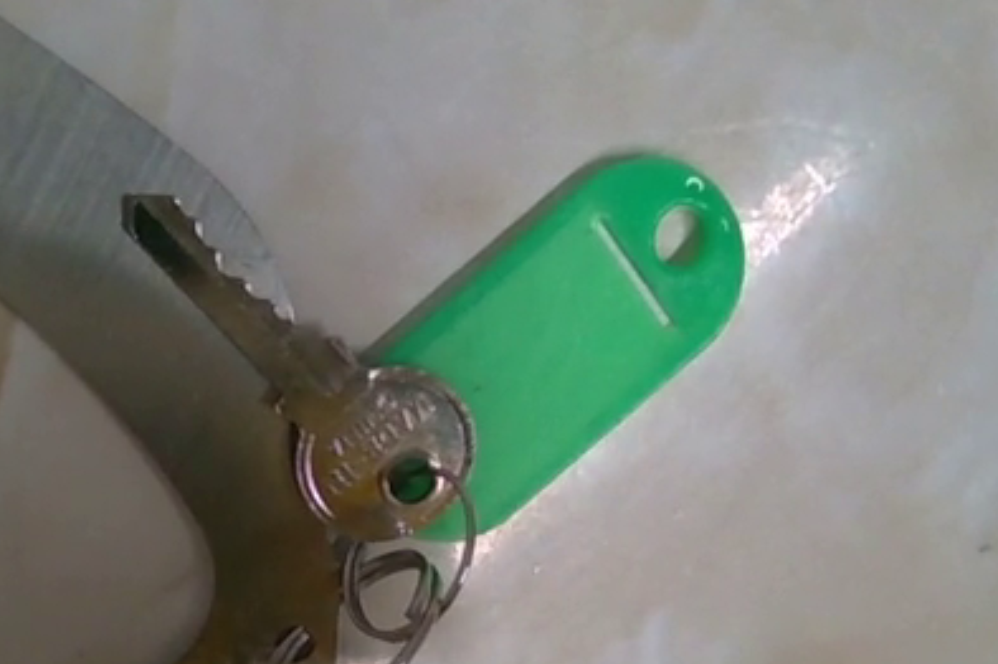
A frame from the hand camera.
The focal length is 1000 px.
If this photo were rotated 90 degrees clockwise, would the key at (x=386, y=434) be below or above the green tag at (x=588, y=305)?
above
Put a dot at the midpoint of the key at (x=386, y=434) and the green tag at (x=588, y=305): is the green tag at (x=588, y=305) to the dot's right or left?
right
